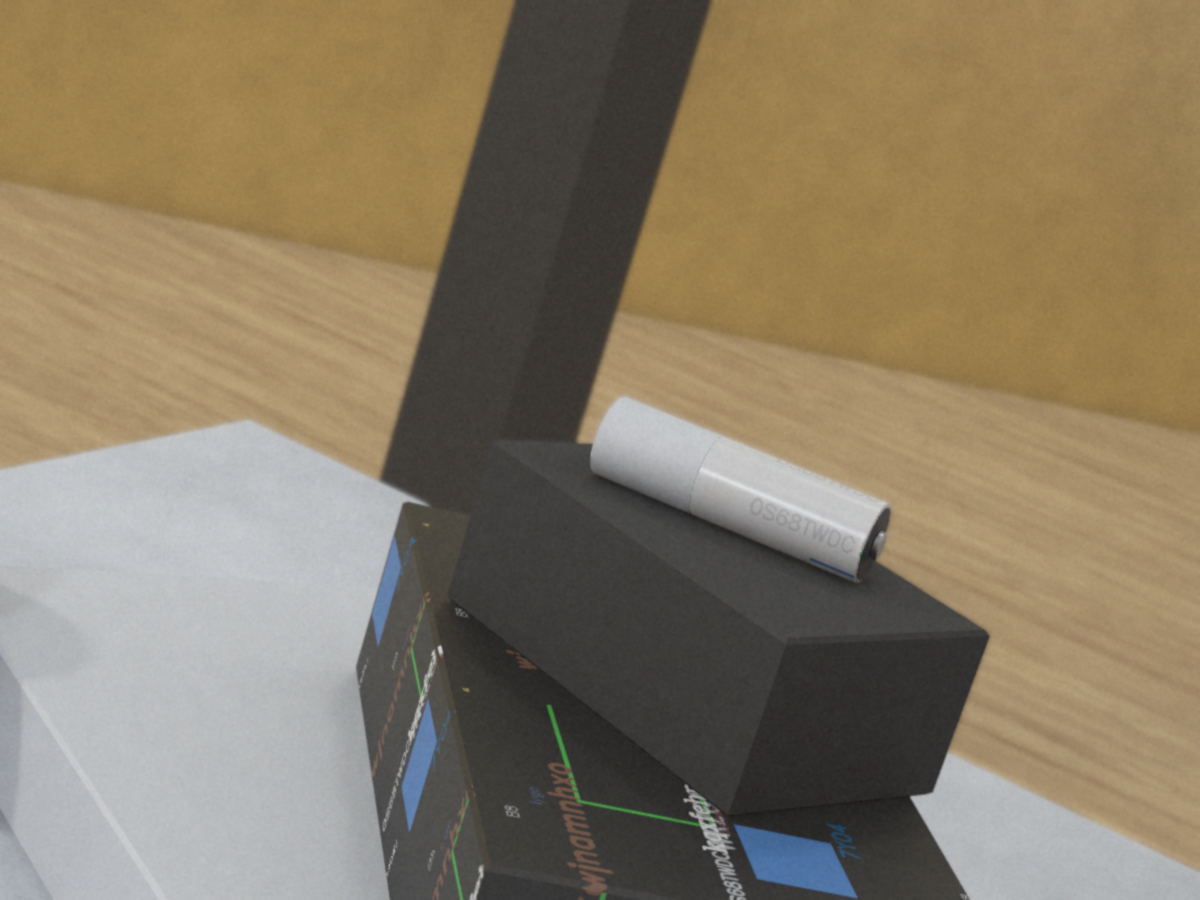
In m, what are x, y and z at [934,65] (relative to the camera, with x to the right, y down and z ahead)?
(0.506, -0.582, 3.688)

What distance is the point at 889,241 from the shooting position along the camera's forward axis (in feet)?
12.387

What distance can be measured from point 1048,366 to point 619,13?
2.352m

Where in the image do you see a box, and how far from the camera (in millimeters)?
(714, 639), 381 millimeters

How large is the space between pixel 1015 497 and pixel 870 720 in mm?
3001

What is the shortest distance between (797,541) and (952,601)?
245.8 centimetres

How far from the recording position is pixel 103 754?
42.1 cm

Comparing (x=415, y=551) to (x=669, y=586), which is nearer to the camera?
(x=669, y=586)

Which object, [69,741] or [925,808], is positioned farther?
[925,808]

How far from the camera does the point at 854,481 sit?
3.185 metres

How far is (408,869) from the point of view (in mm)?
391

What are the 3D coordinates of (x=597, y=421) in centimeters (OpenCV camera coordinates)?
(-0.3, -3.6, 309.8)

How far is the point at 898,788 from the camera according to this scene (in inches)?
15.90

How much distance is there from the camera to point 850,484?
3.166 meters

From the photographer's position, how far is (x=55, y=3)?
10.791ft

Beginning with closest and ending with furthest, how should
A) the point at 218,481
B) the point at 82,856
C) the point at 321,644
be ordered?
the point at 82,856, the point at 321,644, the point at 218,481

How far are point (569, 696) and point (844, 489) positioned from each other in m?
0.057

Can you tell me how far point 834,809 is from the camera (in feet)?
1.293
